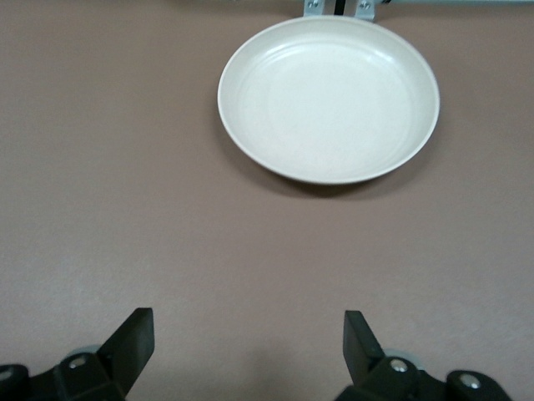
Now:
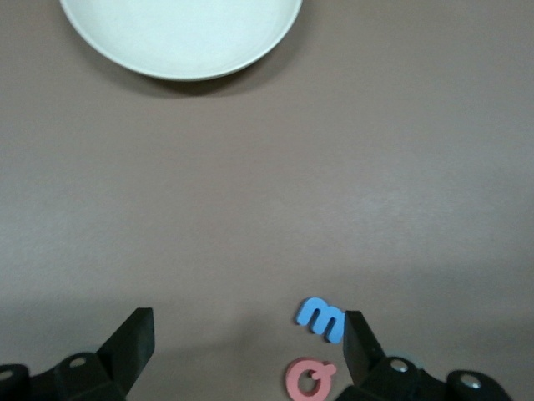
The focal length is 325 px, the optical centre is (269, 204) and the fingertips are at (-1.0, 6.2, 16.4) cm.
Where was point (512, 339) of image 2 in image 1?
out of view
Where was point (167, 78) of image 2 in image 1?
[297, 179]
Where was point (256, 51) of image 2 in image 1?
[388, 164]
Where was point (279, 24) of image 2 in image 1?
[409, 144]
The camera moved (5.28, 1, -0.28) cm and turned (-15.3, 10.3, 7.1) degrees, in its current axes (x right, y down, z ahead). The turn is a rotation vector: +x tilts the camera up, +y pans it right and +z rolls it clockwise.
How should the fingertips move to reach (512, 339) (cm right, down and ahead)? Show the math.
Match in image 1: out of view, so can't triangulate
Depth ≈ 26.1 cm
Right of the camera ≈ 19.8 cm
Down from the camera ≈ 11.0 cm
From the fingertips = (right, down, depth) - fingertips = (19.8, 11.0, 26.1) - (-1.0, 6.2, 16.4) = (20.8, 4.8, 9.7) cm
If I closed now, would that point be between the fingertips? no
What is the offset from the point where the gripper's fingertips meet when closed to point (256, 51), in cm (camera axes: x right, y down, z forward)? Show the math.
Match in image 1: (388, 164)
Lens distortion: small
Corrected for the turn = (388, 164) rotated by (15.3, -10.3, -7.1) degrees = (320, 63)
Disparity in x = 320 - 256 = 64 px
Pixels from centre = 320 - 269 = 51 px
Depth = (focal length * move right - pixels from centre * move ahead) / disparity = (325 * 5.28 - 51 * (-0.28)) / 64 = (1716 - (-14.28)) / 64 = 1730.28 / 64 = 27.0 cm
Right of the camera = (x - centre x) * depth / focal length = (256 - 269) * 27.0 / 325 = -1.1 cm
Down from the camera = (y - centre y) * depth / focal length = (51 - 204) * 27.0 / 325 = -12.7 cm
From the fingertips = (right, down, depth) - fingertips = (-1.1, -12.7, 27.0) - (-1.0, 6.2, 16.4) = (-0.1, -18.9, 10.6) cm
If I closed now, would that point be between the fingertips? no
